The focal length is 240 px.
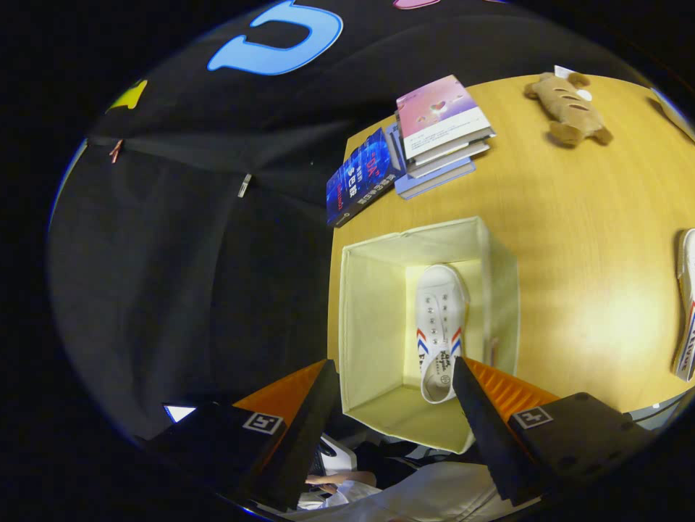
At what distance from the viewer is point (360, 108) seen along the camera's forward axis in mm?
587

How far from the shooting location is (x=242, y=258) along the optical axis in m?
0.870

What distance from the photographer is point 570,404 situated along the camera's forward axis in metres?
0.043

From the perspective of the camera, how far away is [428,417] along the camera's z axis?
23.4cm

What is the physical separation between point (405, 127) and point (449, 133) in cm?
11.1

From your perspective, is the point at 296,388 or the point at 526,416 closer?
the point at 526,416

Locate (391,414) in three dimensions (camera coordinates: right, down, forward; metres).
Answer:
(0.048, 0.244, 0.262)

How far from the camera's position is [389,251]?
313 millimetres

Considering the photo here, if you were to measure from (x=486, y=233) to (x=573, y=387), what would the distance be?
30.5cm

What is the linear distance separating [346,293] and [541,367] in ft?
1.036

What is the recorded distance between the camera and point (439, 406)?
262 mm

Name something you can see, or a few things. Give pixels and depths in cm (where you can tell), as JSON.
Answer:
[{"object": "dark blue book", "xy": [360, 177], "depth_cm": 51.0}, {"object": "brown plush toy", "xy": [569, 109]}, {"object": "wooden table", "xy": [578, 239], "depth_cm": 21.4}, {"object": "open cream fabric storage box", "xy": [376, 304], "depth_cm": 35.0}]

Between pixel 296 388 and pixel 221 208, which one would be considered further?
pixel 221 208

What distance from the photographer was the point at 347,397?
28.7cm

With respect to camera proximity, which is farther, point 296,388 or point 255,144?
point 255,144

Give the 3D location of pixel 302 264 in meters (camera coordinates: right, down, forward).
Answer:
(-0.190, 0.014, 0.995)

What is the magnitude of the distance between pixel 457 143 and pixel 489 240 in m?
0.244

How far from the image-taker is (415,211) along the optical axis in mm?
454
